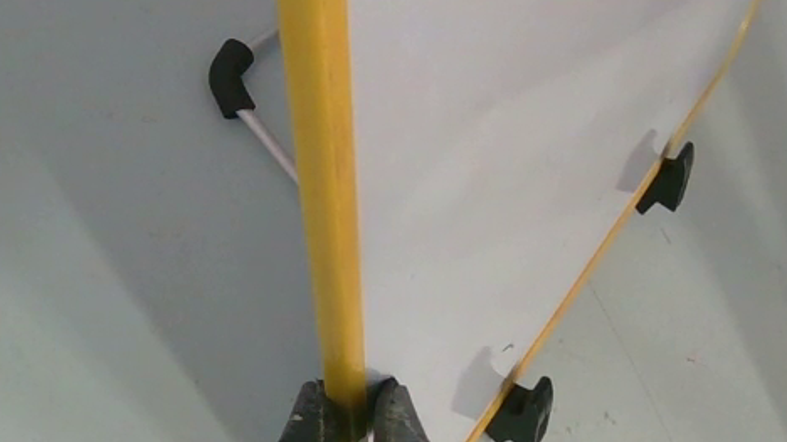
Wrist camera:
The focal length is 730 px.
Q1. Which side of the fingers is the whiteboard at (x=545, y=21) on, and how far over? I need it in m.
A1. Roughly 0.034 metres right.

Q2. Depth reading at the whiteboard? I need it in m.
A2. Estimated at 0.132 metres.

